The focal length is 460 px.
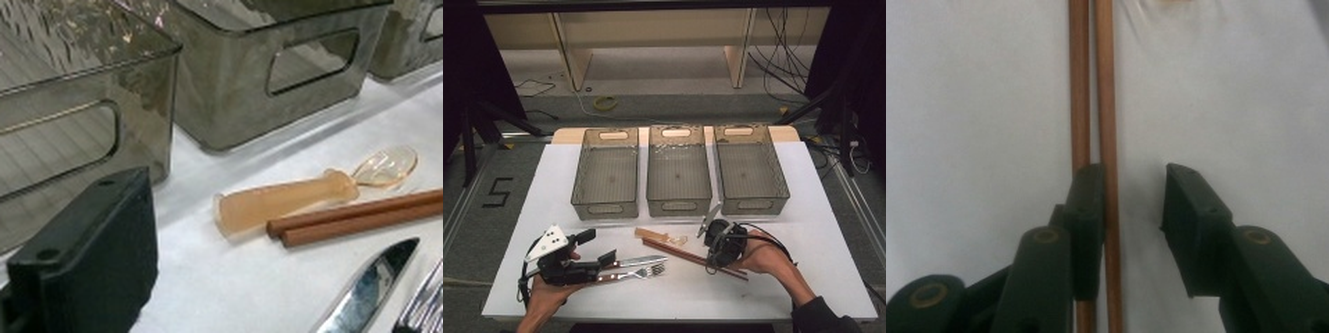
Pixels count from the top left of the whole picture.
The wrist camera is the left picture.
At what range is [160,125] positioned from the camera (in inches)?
8.83

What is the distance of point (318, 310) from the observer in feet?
0.647

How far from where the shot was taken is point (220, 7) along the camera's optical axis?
1.456 feet

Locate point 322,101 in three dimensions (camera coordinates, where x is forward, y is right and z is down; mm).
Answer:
(313, 70, -45)

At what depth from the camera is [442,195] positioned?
0.254m

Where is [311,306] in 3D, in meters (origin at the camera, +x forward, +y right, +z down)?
(0.199, 0.040, 0.061)

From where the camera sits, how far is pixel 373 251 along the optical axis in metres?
0.227

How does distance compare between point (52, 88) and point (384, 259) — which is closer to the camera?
point (52, 88)

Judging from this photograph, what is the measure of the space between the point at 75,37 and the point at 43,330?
24.1 centimetres

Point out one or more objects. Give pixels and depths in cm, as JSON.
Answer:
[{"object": "wooden-handled knife", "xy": [348, 321], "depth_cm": 19.2}, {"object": "translucent amber spoon", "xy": [305, 197], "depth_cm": 24.0}, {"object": "fork", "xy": [427, 315], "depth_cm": 19.8}]

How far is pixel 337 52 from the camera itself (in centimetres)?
30.9

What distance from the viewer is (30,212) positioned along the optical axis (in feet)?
0.656

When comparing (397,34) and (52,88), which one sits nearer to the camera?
(52,88)

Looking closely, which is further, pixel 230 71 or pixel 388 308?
pixel 230 71

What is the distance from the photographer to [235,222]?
0.221 metres

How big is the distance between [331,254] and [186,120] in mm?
117

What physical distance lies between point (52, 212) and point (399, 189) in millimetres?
187

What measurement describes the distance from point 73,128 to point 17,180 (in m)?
0.028
